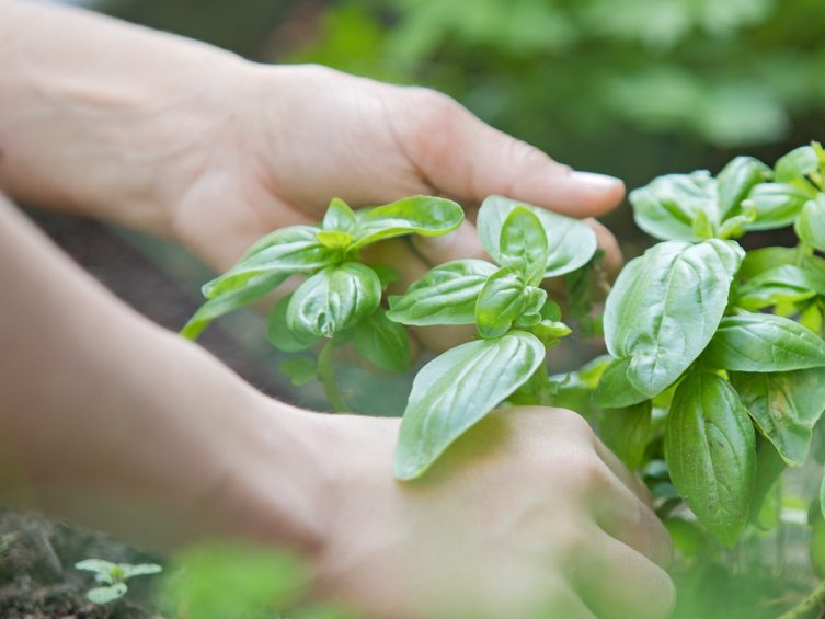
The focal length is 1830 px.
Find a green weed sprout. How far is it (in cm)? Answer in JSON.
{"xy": [113, 579], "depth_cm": 52.6}
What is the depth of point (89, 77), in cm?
63.6
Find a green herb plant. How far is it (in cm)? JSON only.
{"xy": [685, 348], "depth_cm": 47.2}
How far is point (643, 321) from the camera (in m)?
0.478
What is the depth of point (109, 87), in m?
0.635
